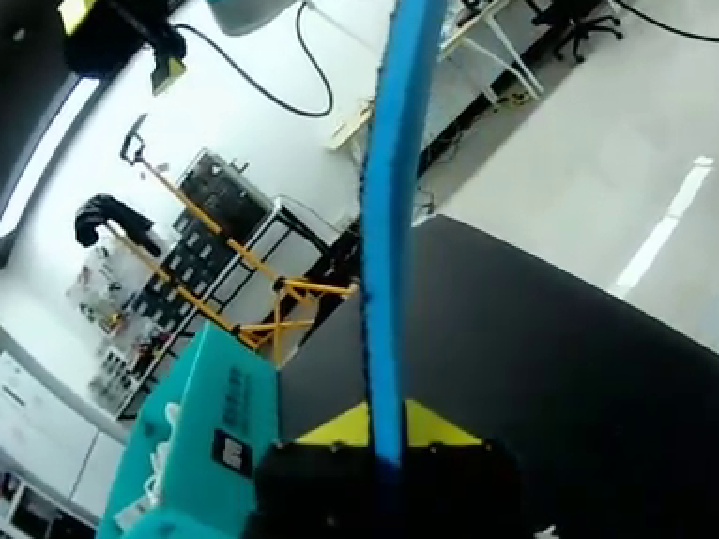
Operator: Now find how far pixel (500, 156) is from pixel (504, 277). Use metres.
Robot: That's roughly 2.262 metres.
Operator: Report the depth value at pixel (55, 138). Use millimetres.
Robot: It's 2398 millimetres away.
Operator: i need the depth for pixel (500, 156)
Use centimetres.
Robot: It's roughly 240.6 centimetres from the lens.
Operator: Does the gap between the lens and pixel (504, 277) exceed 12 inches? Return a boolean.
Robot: true
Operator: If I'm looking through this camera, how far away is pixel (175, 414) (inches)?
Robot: About 24.4 inches.
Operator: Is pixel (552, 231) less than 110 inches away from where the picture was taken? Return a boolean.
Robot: true
